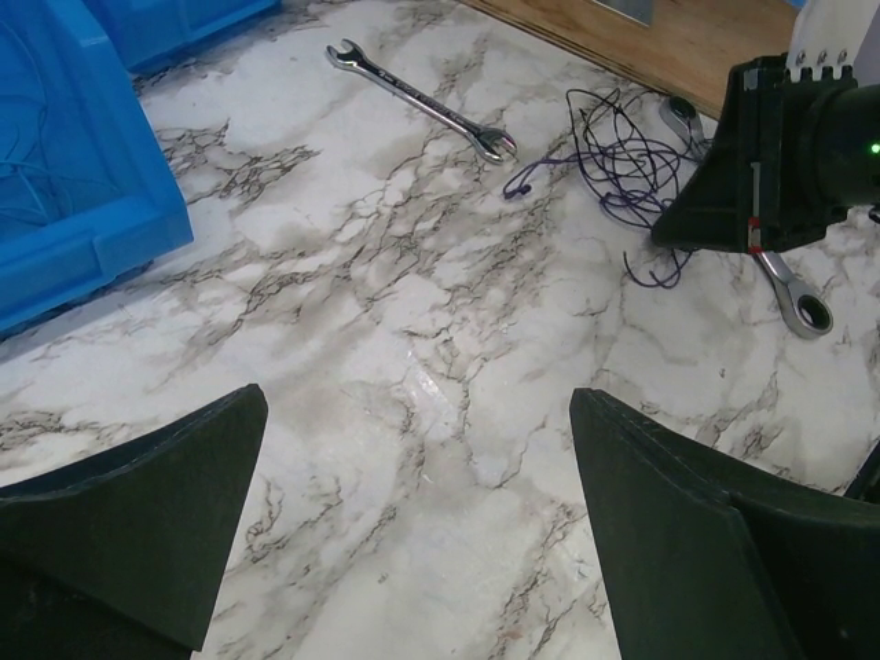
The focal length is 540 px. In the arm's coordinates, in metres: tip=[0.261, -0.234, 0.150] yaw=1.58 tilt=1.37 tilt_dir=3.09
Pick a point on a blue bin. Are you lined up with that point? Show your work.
Blue bin: pixel (57, 145)
Spot straight below the gripper: (359, 497)
Gap right in the image ~ -0.176 m
Gap up in the image ~ 0.172 m
Image right, in the arm's axes = (cos(yaw), sin(yaw)) = (cos(1.58), sin(1.58)) = (-0.009, 1.000)
Image up, in the arm's axes = (-sin(yaw), cos(yaw)) = (-1.000, -0.009)
Move = gap right * image right + gap up * image up = -0.176 * (-0.009, 1.000) + 0.172 * (-1.000, -0.009) = (-0.170, -0.178) m
Target = tip + move = (0.261, -0.234) + (-0.170, -0.178) = (0.091, -0.412) m
Distance to move = sqrt((-0.170)**2 + (-0.178)**2) = 0.246 m
Lined up (within 0.02 m)? 0.246 >= 0.02, so no
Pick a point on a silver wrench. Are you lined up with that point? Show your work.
Silver wrench: pixel (487, 138)
Spot straight below the gripper: (359, 497)
Gap right in the image ~ 0.072 m
Gap up in the image ~ 0.250 m
Image right, in the arm's axes = (cos(yaw), sin(yaw)) = (cos(1.58), sin(1.58)) = (-0.009, 1.000)
Image up, in the arm's axes = (-sin(yaw), cos(yaw)) = (-1.000, -0.009)
Move = gap right * image right + gap up * image up = 0.072 * (-0.009, 1.000) + 0.250 * (-1.000, -0.009) = (-0.251, 0.070) m
Target = tip + move = (0.261, -0.234) + (-0.251, 0.070) = (0.010, -0.164) m
Distance to move = sqrt((-0.251)**2 + 0.070**2) = 0.261 m
Lined up (within 0.02 m)? 0.261 >= 0.02, so no
